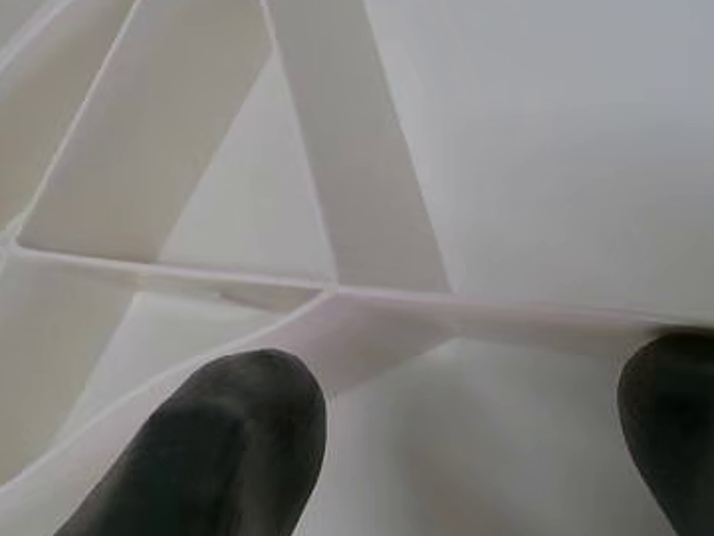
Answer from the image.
sensor-to-spot at pixel (586, 68) distance ... 13.2 centimetres
camera proximity the spot at pixel (62, 352) vs the spot at pixel (405, 102) ... the spot at pixel (405, 102)
the spot at pixel (498, 390) or the spot at pixel (211, 98) farther away ... the spot at pixel (211, 98)
distance the spot at pixel (536, 26) to the spot at pixel (498, 390) ... 6.3 centimetres
estimated depth of the spot at pixel (536, 26) ... 13.9 centimetres
the spot at pixel (520, 18) z-depth ... 14.2 centimetres
range the spot at pixel (405, 102) to the spot at pixel (211, 98) ... 4.7 centimetres
